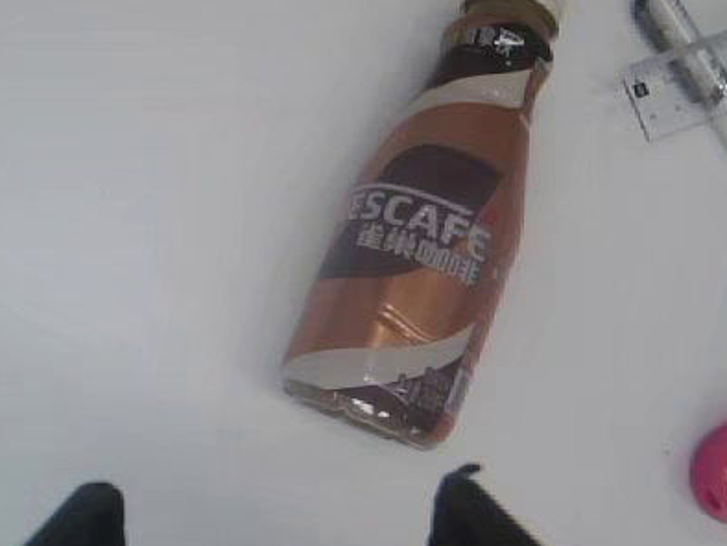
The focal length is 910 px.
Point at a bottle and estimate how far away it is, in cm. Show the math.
Pixel: (430, 257)
Edges: (367, 160), (523, 222)
Span in pixels = √((523 − 367)² + (222 − 160)²) = 168 px
Actual span ≈ 5.3 cm
Distance = focal length × actual span ÷ span in pixels = 910 × 5.3 ÷ 168 = 28.7 cm
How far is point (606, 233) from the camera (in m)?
0.334
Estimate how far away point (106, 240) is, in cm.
31.7
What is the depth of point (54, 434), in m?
0.309
